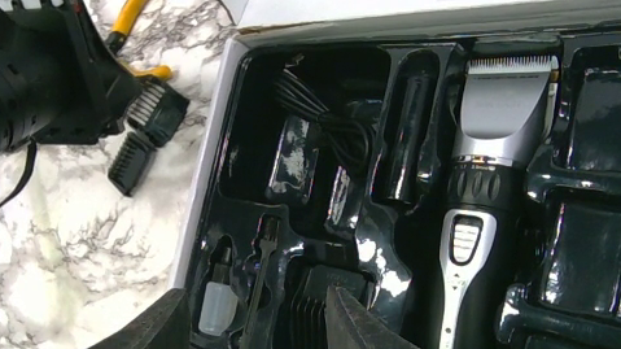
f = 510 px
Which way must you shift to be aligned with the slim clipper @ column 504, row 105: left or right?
Right!
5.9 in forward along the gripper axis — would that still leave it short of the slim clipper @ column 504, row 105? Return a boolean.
False
